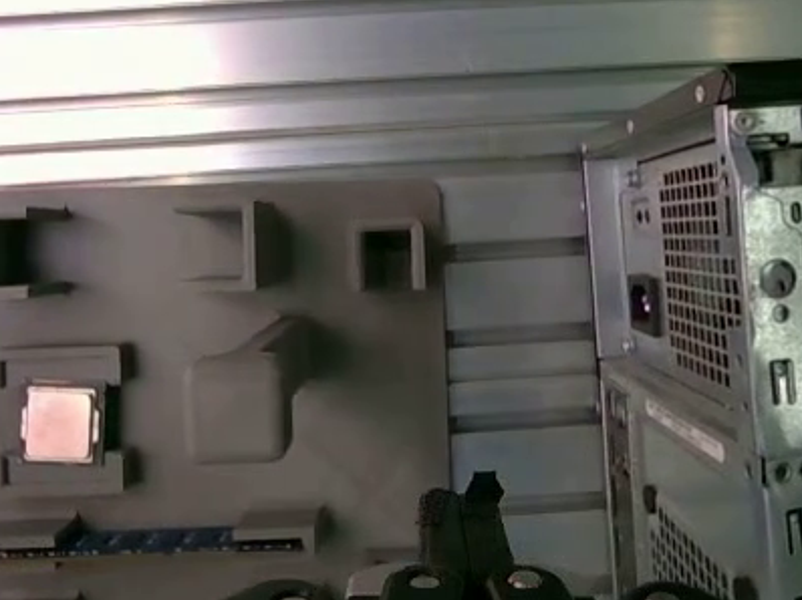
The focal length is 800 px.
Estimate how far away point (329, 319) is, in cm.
36.8
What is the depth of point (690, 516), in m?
0.258
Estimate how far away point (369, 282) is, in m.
0.351
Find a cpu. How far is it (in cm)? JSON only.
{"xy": [61, 423], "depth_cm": 34.9}
